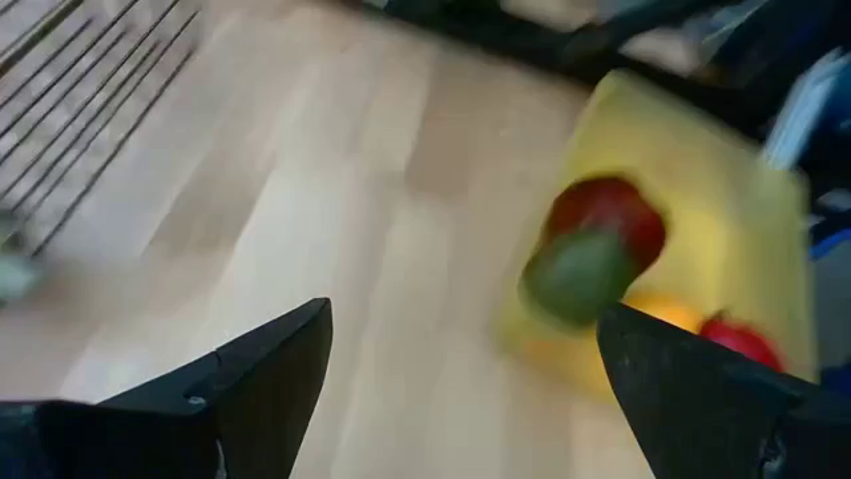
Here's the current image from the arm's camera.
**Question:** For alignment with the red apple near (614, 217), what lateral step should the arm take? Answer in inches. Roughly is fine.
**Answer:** right: 4

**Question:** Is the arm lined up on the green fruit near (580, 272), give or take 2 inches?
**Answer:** No.

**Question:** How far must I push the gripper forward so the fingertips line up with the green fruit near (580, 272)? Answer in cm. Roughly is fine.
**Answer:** 11

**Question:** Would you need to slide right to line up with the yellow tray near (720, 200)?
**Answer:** Yes.

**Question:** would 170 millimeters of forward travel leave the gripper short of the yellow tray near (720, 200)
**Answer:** Yes.

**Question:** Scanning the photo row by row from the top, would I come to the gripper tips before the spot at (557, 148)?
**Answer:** No.

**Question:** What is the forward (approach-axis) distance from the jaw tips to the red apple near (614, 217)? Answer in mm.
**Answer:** 144

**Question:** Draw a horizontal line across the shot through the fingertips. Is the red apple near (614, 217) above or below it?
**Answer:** Above.

